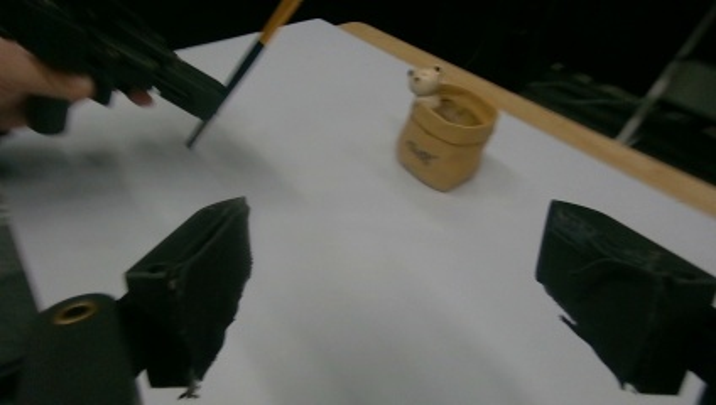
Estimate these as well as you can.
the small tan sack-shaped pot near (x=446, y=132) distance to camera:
31.4 centimeters
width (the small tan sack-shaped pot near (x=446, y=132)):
7.4 centimeters
